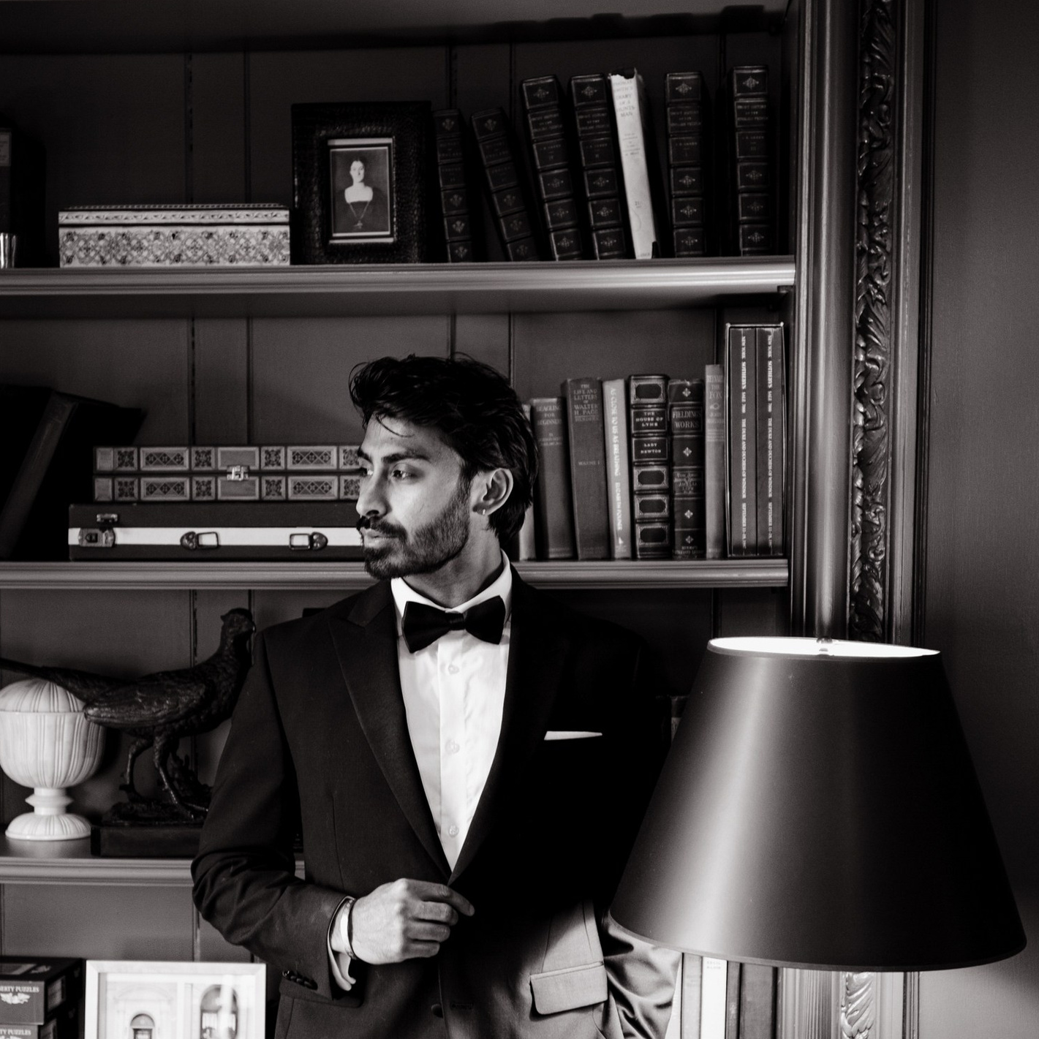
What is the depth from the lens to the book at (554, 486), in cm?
288.3
